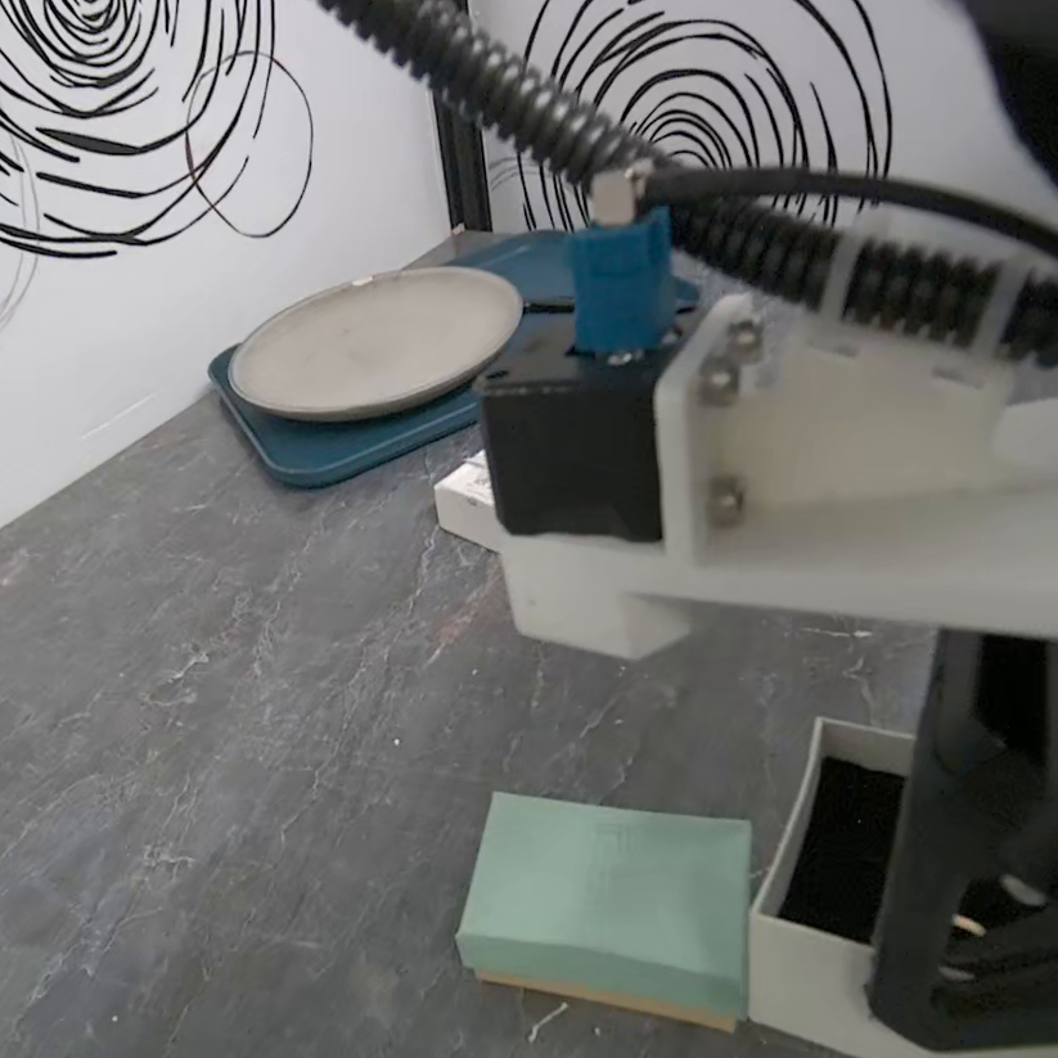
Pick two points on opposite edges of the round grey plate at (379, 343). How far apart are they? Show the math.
True size ≈ 20.0 cm
Edges: (231, 382), (522, 309)
Size in the image = √((522 - 231)² + (382 - 309)²) = 300 px
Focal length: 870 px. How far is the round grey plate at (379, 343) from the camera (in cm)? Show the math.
Distance = focal length × true size / size in the image = 870 × 20.0 / 300 = 58.0 cm
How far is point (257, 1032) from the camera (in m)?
0.274
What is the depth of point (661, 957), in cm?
23.6
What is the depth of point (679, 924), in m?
0.241
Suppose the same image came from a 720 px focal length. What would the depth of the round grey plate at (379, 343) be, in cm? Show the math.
Distance = focal length × true size / size in the image = 720 × 20.0 / 300 = 48.0 cm
